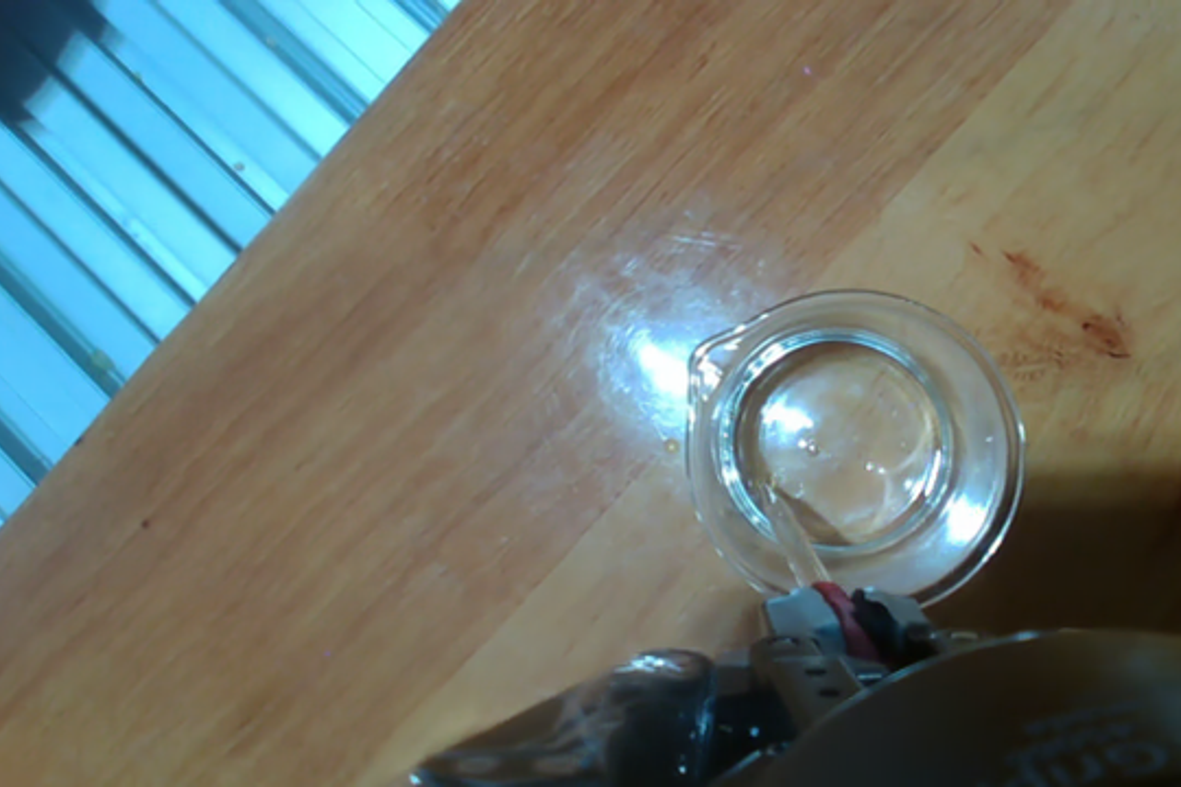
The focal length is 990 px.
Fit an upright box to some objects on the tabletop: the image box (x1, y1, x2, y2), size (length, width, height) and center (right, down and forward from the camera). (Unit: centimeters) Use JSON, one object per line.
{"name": "clear glass beaker", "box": [687, 291, 1024, 603], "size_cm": [10.7, 9.6, 2.0], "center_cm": [8.6, 1.7, 32.2]}

